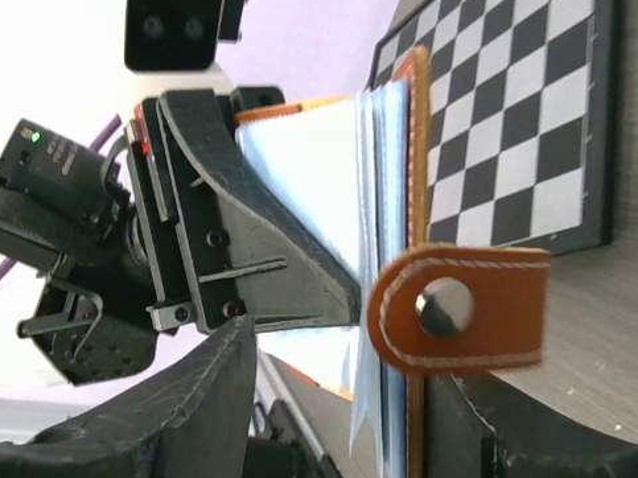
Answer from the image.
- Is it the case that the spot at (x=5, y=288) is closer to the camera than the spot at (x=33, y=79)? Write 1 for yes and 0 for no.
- 1
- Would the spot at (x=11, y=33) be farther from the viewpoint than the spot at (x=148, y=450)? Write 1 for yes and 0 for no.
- 1
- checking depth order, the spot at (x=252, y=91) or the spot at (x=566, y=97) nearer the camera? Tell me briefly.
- The closer one is the spot at (x=252, y=91).
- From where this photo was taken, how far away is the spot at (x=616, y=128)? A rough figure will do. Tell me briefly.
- Around 33 cm.
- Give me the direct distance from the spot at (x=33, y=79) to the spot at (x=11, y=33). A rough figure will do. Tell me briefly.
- Somewhere around 5 cm.
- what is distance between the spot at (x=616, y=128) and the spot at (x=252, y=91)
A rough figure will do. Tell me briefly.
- Somewhere around 22 cm.
